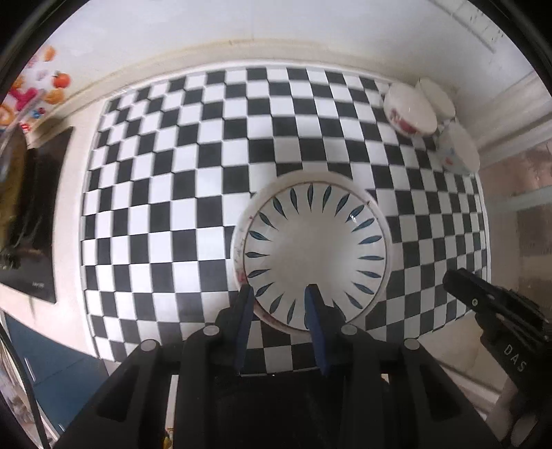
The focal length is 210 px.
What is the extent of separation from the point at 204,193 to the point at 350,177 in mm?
227

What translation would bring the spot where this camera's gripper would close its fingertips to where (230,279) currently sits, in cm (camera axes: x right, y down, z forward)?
(-6.3, 2.7, 15.2)

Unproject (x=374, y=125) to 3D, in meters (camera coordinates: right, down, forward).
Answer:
(0.187, -0.206, 0.328)

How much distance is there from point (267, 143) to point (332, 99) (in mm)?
163

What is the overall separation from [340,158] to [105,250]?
42.1 cm

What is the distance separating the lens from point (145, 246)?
275 millimetres

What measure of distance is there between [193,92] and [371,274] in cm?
43.1

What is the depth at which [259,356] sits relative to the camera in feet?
0.911

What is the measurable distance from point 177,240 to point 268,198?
14.4 cm

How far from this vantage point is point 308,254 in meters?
0.283

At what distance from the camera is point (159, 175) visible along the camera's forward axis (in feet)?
0.938

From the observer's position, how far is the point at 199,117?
0.982ft

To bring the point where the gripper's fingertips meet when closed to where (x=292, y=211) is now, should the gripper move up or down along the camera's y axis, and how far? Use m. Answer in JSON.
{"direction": "up", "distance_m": 0.066}

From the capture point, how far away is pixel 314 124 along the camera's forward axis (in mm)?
314

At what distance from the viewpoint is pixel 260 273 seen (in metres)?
0.269

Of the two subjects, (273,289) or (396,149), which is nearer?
(273,289)

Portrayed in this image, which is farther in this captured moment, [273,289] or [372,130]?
[372,130]

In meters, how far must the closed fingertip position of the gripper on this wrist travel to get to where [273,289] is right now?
0.144

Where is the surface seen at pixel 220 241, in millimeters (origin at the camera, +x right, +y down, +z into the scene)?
(-77, 10, 287)

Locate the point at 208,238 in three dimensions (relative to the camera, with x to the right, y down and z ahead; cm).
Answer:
(-9.5, 0.6, 28.6)

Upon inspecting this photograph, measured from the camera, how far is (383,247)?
10.86 inches

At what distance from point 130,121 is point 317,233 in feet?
1.306

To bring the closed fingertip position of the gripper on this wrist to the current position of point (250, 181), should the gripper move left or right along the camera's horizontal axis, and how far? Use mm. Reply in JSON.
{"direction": "left", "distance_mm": 36}

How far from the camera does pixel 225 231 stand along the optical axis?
288 mm
